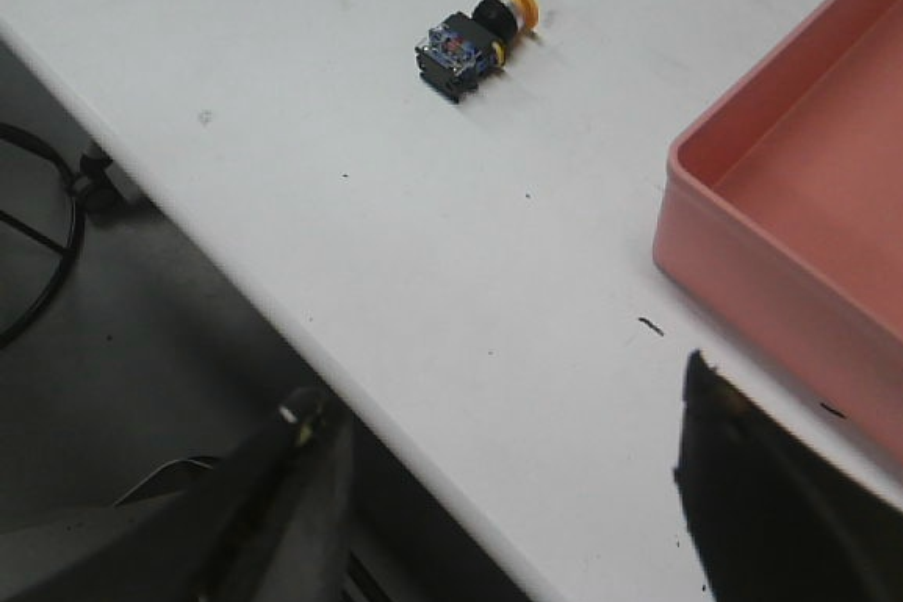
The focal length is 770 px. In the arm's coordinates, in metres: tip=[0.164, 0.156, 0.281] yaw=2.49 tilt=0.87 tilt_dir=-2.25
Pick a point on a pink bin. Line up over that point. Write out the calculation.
Pink bin: pixel (833, 207)
Going straight down, the gripper lands at: (497, 589)
Offset right in the picture ≈ 0.190 m
Offset up in the picture ≈ 0.191 m
Picture right, in the arm's axes = (cos(yaw), sin(yaw)) = (cos(2.49), sin(2.49)) = (-0.795, 0.606)
Picture up, in the arm's axes = (-sin(yaw), cos(yaw)) = (-0.606, -0.795)
Move = offset right × picture right + offset up × picture up = 0.190 × (-0.795, 0.606) + 0.191 × (-0.606, -0.795) = (-0.267, -0.037) m
Target = tip + move = (0.164, 0.156) + (-0.267, -0.037) = (-0.103, 0.119) m
Distance to move = √((-0.267)² + (-0.037)²) = 0.270 m
Lined up already (within 0.02 m)? 0.270 ≥ 0.02, so no
